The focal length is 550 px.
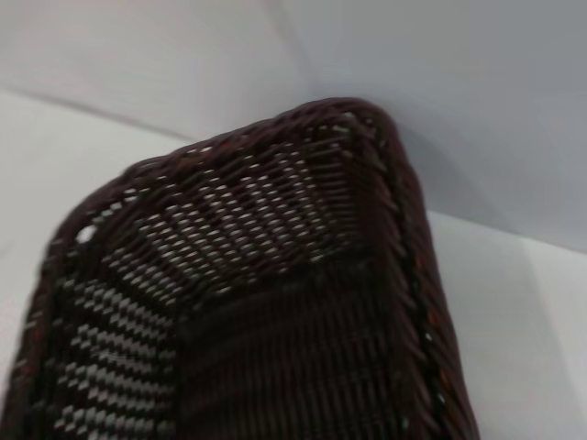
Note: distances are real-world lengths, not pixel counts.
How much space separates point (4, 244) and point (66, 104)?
0.17 meters

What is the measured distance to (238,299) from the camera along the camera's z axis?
36.2 cm

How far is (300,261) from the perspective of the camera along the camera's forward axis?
35.8cm

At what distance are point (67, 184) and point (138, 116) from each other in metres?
0.09

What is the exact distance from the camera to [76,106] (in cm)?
56.1

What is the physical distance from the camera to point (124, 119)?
51.7cm

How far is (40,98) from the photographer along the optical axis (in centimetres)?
60.2

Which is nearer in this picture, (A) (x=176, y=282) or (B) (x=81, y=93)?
(A) (x=176, y=282)

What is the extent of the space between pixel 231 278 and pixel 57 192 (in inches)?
8.80

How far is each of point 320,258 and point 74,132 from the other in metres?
0.32

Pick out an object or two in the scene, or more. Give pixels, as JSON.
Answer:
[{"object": "basket", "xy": [276, 303]}]

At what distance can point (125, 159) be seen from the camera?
0.49 m

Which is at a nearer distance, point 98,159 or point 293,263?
point 293,263

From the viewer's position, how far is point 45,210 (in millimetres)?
490

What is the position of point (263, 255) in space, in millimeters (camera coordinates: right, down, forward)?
(-24, 22, 363)

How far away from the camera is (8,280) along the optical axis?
45.3 centimetres

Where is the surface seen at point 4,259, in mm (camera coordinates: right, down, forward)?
(-248, 32, 471)
